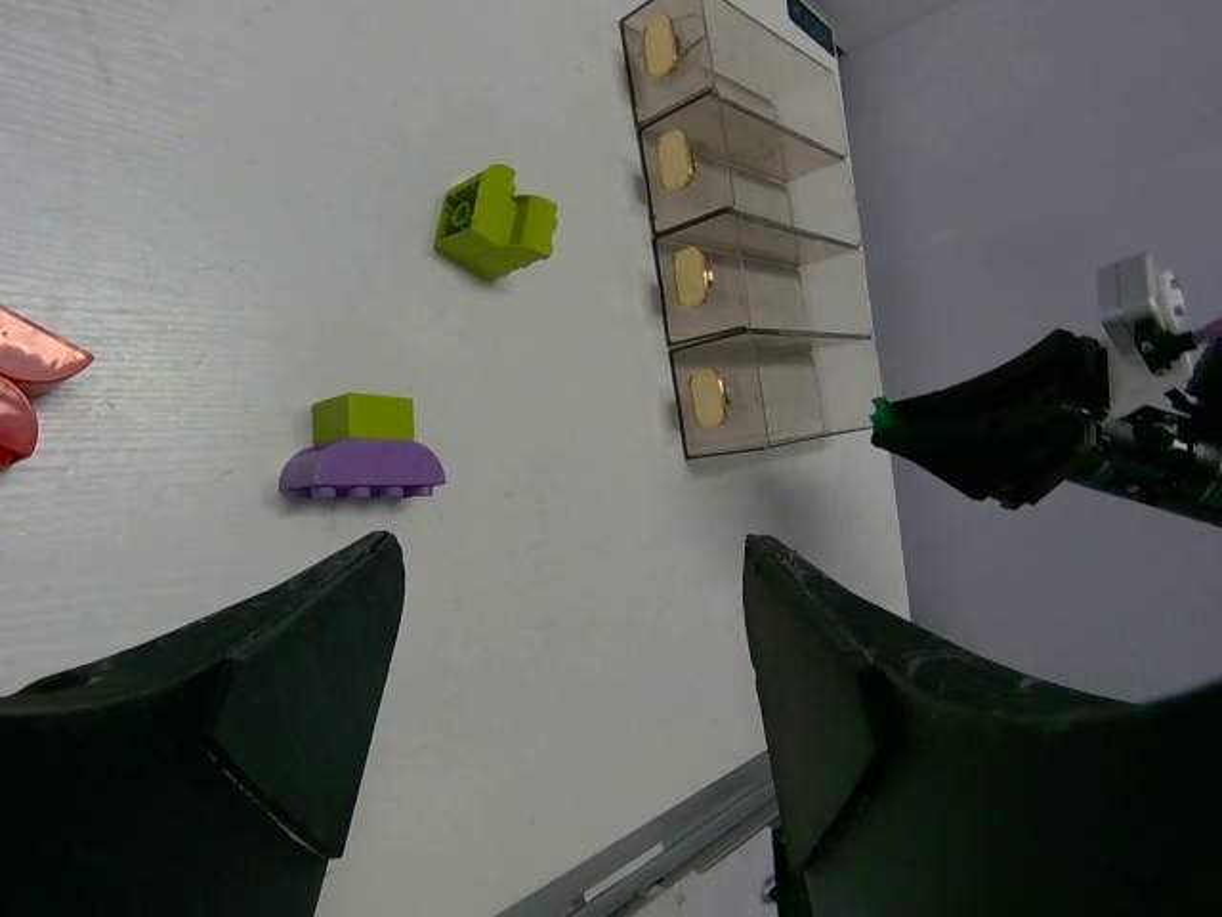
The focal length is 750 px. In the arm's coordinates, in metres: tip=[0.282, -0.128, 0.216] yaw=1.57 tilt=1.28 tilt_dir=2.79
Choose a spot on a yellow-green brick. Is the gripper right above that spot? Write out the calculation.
Yellow-green brick: pixel (350, 415)
Going straight down, the gripper lands at: (180, 590)
Offset right in the image ≈ 0.046 m
Offset up in the image ≈ 0.073 m
Image right, in the arm's axes = (cos(yaw), sin(yaw)) = (cos(1.57), sin(1.57)) = (0.001, 1.000)
Image up, in the arm's axes = (-sin(yaw), cos(yaw)) = (-1.000, 0.001)
Move = offset right × image right + offset up × image up = 0.046 × (0.001, 1.000) + 0.073 × (-1.000, 0.001) = (-0.073, 0.046) m
Goal = tip + move = (0.282, -0.128) + (-0.073, 0.046) = (0.209, -0.082) m
Distance to move = √((-0.073)² + 0.046²) = 0.086 m
Lined up (within 0.02 m)? 0.086 ≥ 0.02, so no
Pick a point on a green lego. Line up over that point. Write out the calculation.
Green lego: pixel (493, 230)
Going straight down, the gripper lands at: (180, 590)
Offset right in the image ≈ 0.111 m
Offset up in the image ≈ 0.183 m
Image right, in the arm's axes = (cos(yaw), sin(yaw)) = (cos(1.57), sin(1.57)) = (0.001, 1.000)
Image up, in the arm's axes = (-sin(yaw), cos(yaw)) = (-1.000, 0.001)
Move = offset right × image right + offset up × image up = 0.111 × (0.001, 1.000) + 0.183 × (-1.000, 0.001) = (-0.183, 0.111) m
Goal = tip + move = (0.282, -0.128) + (-0.183, 0.111) = (0.099, -0.017) m
Distance to move = √((-0.183)² + 0.111²) = 0.214 m
Lined up before the move (within 0.02 m)? 0.214 ≥ 0.02, so no
